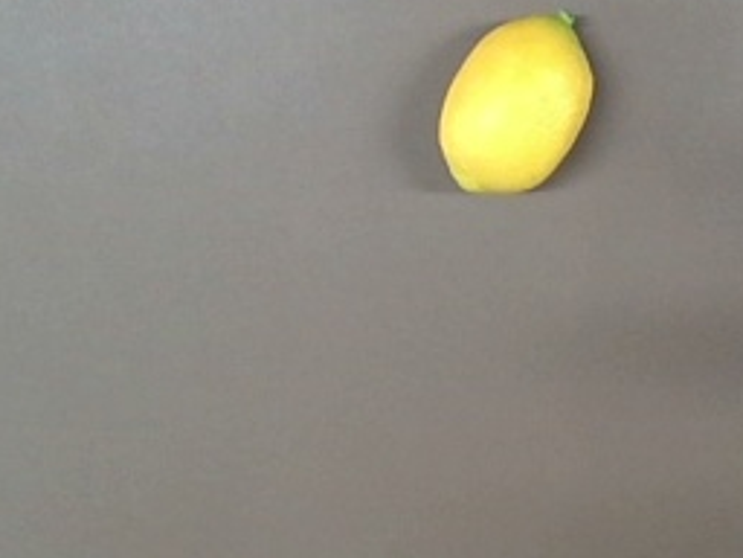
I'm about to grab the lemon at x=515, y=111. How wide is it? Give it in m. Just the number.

0.068

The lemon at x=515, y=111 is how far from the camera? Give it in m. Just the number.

0.503

